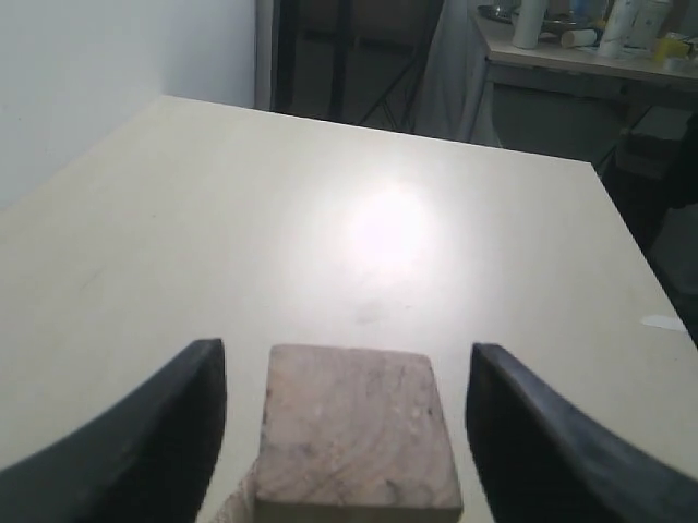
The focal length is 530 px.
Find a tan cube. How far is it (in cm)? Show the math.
Pixel: (354, 451)
Opposite edges: (262, 434), (447, 434)
Span in pixels = 447 − 262 = 185 px
Actual span ≈ 3.7 cm
Depth = focal length × actual span ÷ span in pixels = 530 × 3.7 ÷ 185 = 10.6 cm
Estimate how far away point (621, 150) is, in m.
2.266
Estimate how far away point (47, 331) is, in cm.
42.1
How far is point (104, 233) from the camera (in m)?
0.535
